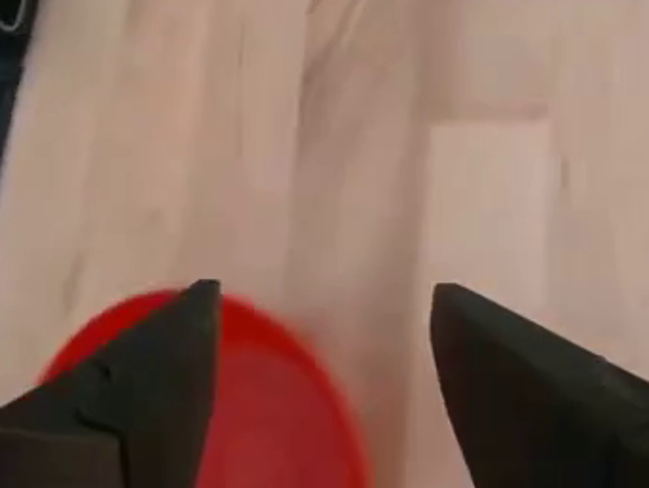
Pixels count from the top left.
- left/right distance from the fingertips to the red bowl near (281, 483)
- With respect to the gripper tips, the lateral displacement of the red bowl is 0.4 inches left.
- Going by the picture from the wrist, should the gripper shift up or shift down to point at the red bowl?
- For the jaws to point directly at the red bowl, the camera frame direction is down.
- The red bowl — how far ahead of the fingertips along the approach axis?
- Measured along the approach axis, the fingertips are short of the red bowl by 2.7 inches.
